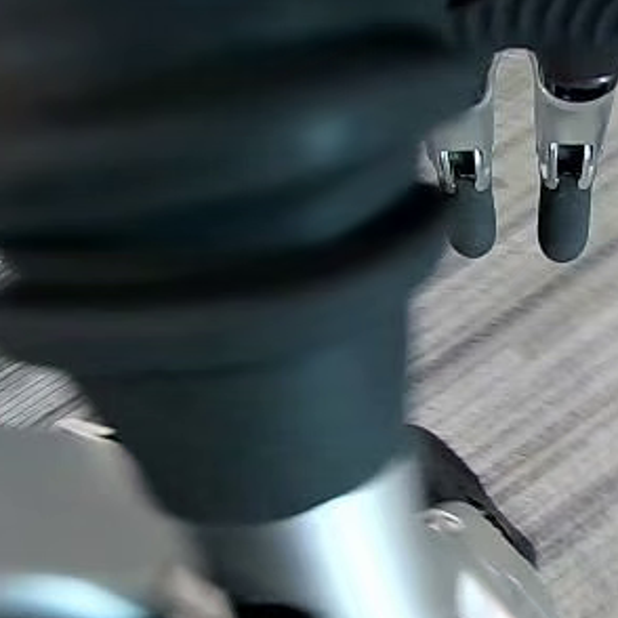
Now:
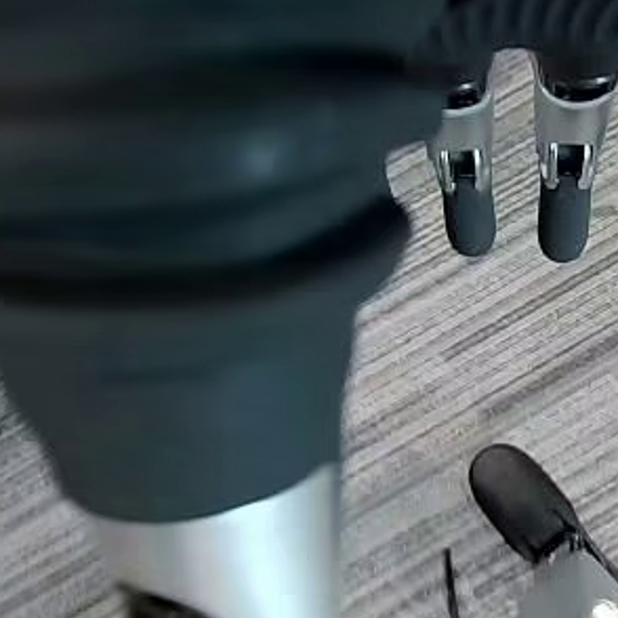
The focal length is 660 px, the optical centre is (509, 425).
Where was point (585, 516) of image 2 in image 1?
[493, 489]
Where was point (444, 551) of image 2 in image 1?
hidden
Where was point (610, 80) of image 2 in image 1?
on the gripper
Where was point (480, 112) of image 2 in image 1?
on the gripper
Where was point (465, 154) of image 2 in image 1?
on the gripper
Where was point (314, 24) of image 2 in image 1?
on the gripper
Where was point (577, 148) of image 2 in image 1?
on the gripper
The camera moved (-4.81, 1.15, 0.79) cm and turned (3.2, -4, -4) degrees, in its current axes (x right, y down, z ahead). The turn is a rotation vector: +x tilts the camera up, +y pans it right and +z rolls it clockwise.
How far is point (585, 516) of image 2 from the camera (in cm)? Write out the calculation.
In image 1: (493, 489)
Lens distortion: small
Without the rotation = (493, 489) rotated by (-3.2, 4, 4) degrees = (533, 527)
Shift in x = 533 − 585 = -52 px
Pixels from centre = 533 − 509 = 24 px
Depth = (focal length × move right − pixels from centre × move ahead) ÷ shift = (660 × (-4.81) − 24 × 0.79) ÷ (-52) = (-3174.6 − 18.96) ÷ (-52) = -3193.56 ÷ (-52) = 61.4 cm
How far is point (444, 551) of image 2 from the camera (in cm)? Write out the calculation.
In image 1: hidden, so can't triangulate
Estimated depth ≈ 60.6 cm
